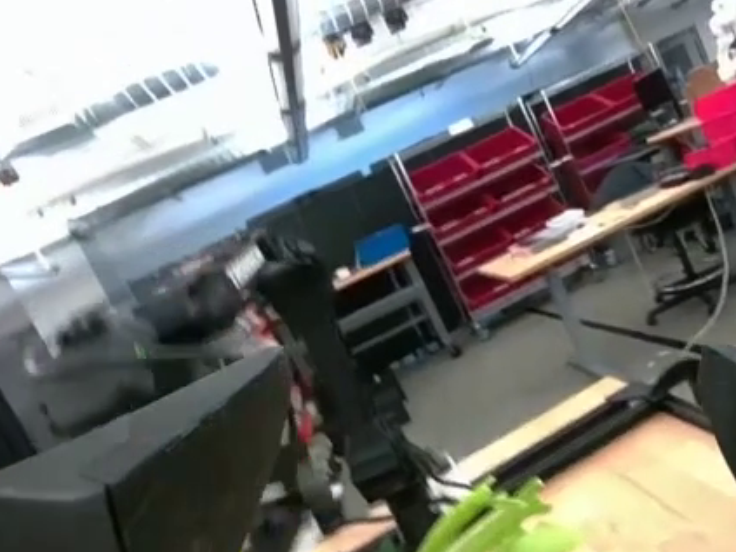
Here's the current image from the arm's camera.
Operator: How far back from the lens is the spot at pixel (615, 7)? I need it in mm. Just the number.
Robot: 4915
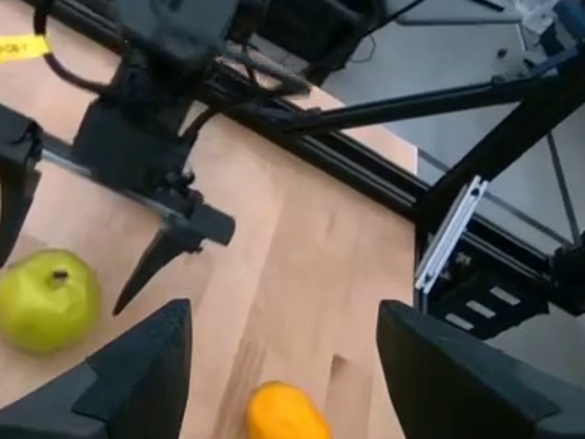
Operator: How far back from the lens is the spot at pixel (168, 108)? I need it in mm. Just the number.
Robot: 308
